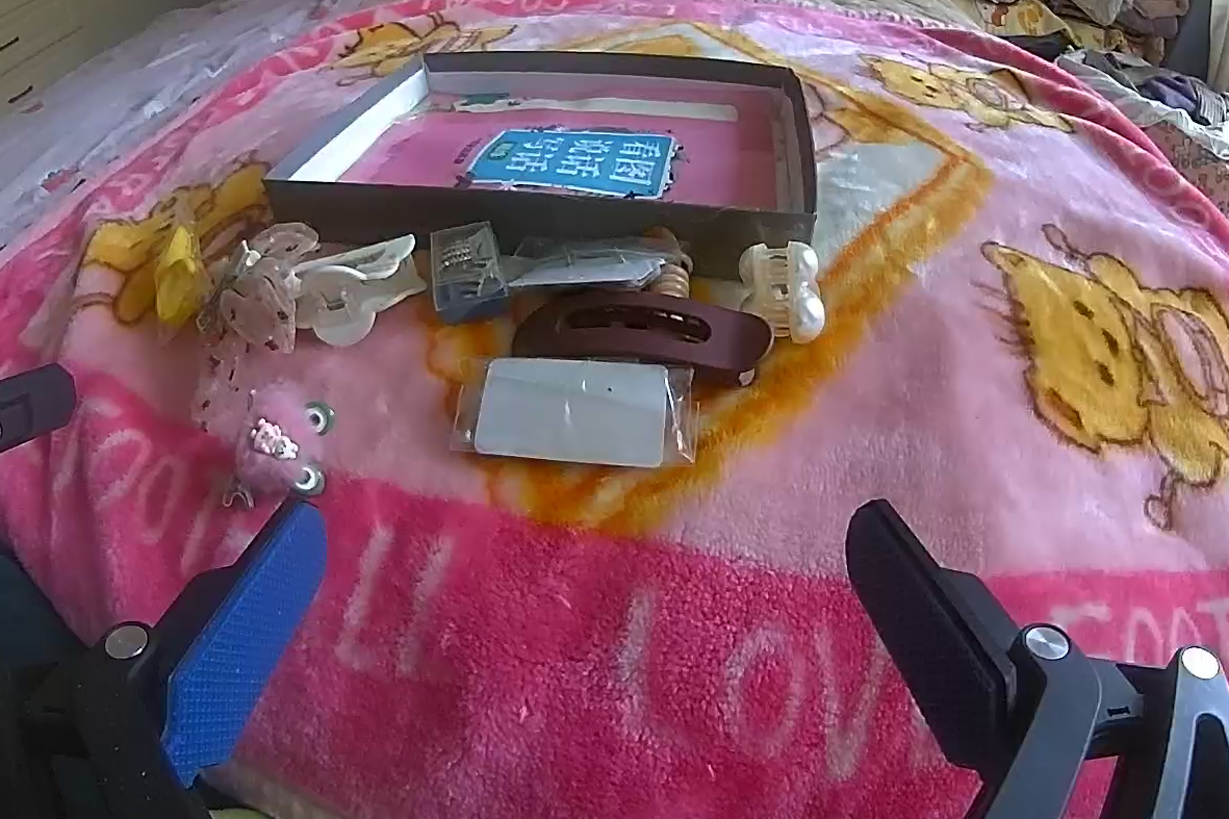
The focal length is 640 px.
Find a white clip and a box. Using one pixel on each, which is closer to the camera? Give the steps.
White clip: at (781, 277), depth: about 25.8 cm
Box: at (699, 150), depth: about 40.2 cm
Depths: 25.8 < 40.2
Closer: white clip
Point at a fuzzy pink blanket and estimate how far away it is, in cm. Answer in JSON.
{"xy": [567, 699], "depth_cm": 16.8}
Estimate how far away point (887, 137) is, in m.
0.421
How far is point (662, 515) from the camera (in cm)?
20.9
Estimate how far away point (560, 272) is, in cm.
27.5
